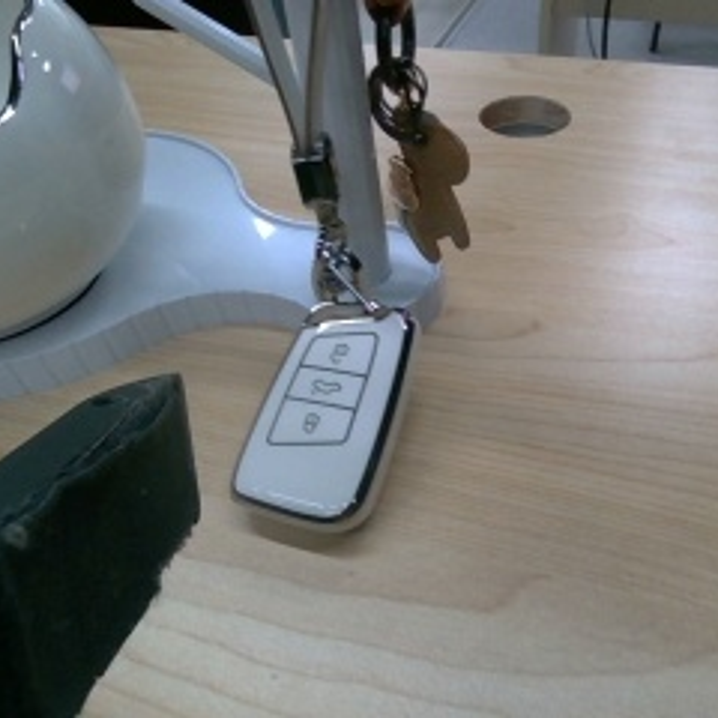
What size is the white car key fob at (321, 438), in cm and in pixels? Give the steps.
True size: about 6.3 cm
Opposite edges: (294, 522), (364, 312)
Size in the image = sqrt((364 - 294)^2 + (522 - 312)^2) = 221 px
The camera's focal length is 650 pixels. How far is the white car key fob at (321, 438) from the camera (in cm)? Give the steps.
Depth = focal length * true size / size in the image = 650 * 6.3 / 221 = 18.5 cm
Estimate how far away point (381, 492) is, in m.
0.19
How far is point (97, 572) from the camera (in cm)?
6.6
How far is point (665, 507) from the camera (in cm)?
18.4
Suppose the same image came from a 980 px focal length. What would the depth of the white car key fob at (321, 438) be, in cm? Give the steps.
Depth = focal length * true size / size in the image = 980 * 6.3 / 221 = 27.9 cm
